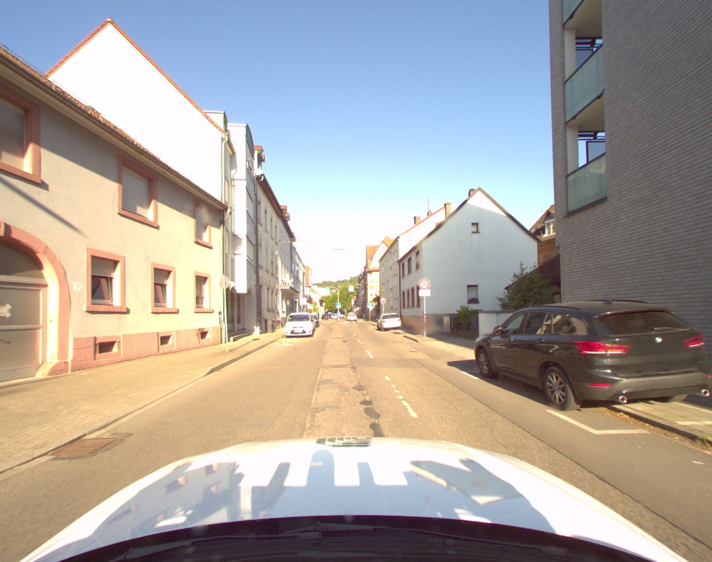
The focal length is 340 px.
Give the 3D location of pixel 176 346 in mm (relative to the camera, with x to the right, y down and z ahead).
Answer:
(-6894, 2495, 12643)

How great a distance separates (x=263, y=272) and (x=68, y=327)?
17927mm

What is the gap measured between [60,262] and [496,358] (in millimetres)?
10691

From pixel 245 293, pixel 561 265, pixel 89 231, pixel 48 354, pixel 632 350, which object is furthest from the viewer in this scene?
pixel 245 293

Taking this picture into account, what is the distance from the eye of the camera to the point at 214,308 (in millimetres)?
15803

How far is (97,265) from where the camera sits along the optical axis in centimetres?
969

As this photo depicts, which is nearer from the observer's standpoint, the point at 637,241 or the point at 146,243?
the point at 637,241

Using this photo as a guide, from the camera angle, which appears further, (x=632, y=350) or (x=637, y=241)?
(x=637, y=241)

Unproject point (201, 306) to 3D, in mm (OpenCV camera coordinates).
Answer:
(-6986, 1144, 15055)

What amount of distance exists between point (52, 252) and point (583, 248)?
13.8 m

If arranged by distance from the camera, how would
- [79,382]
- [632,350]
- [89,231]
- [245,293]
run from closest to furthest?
[632,350] < [79,382] < [89,231] < [245,293]

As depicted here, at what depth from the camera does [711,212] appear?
667 cm

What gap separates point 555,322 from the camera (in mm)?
5992

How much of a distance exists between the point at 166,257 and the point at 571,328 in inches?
500

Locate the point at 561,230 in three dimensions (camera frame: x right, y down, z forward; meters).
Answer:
(6.13, -1.45, 10.79)

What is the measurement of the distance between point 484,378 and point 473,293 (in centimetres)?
2180

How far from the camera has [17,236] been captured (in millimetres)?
7396

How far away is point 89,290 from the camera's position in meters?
9.19

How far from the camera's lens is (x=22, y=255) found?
28.4 ft

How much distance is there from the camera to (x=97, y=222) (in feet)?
31.5

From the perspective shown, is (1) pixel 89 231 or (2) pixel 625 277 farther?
(1) pixel 89 231

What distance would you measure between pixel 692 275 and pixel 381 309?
158 feet

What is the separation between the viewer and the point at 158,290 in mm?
12757
